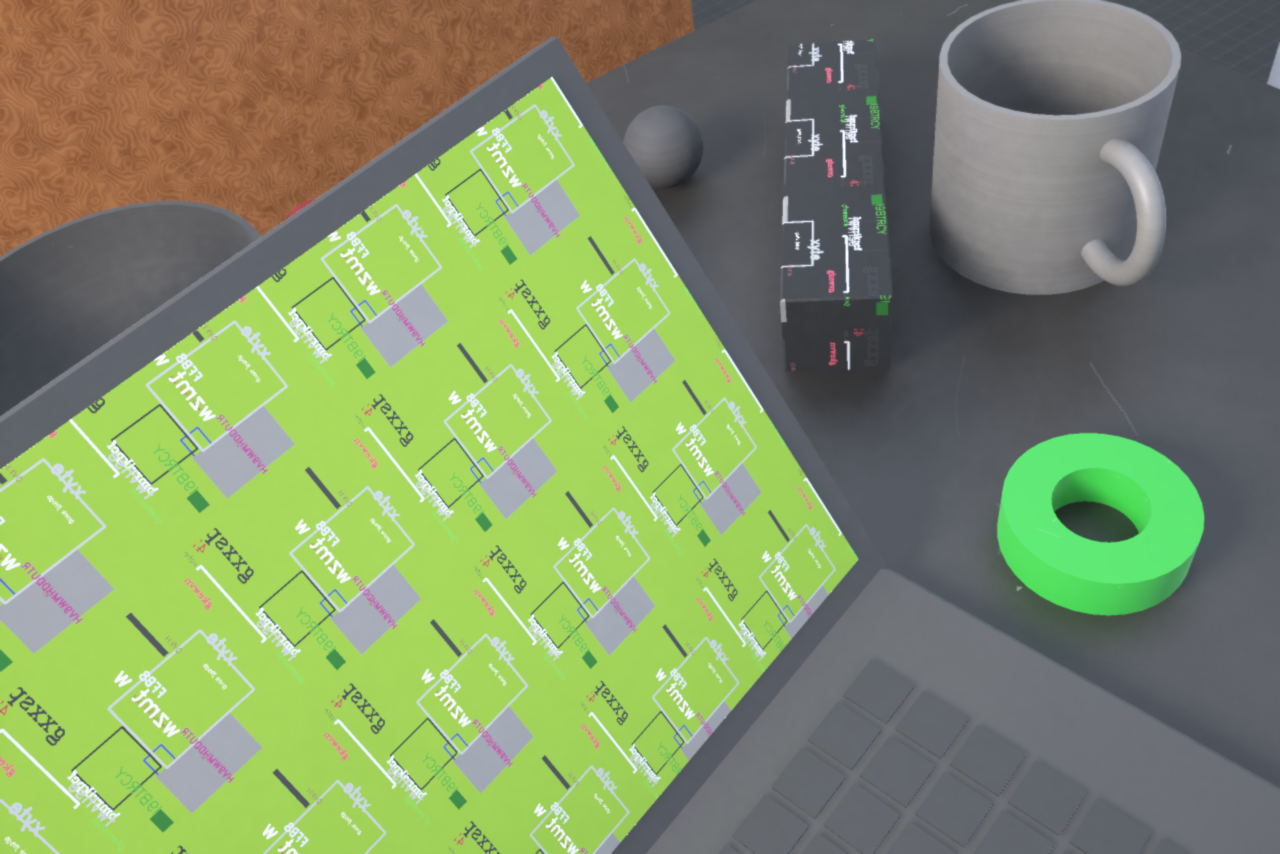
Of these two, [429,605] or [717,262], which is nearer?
[429,605]

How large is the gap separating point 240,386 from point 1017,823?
9.60 inches

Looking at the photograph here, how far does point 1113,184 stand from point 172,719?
1.248 feet

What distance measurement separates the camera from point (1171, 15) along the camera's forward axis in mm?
2006

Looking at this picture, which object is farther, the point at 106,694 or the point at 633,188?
the point at 633,188

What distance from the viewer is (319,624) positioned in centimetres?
27.9

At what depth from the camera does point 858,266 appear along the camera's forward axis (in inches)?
17.52

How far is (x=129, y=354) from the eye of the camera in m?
0.26

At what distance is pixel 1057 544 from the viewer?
1.220 ft

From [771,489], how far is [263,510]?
15.9 centimetres

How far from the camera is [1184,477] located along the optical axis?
382 millimetres

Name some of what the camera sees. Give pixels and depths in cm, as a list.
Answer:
- mug [1052,170]: 43.0 cm

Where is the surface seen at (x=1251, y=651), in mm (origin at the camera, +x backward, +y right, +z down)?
(-357, 196, 72)

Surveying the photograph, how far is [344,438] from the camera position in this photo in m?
0.28

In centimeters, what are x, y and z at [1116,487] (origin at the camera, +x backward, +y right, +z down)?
(-39.3, 16.8, 2.1)

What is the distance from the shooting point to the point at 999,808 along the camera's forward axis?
1.063 ft

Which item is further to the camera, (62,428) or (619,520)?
(619,520)

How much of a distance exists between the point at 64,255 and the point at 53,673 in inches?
13.13
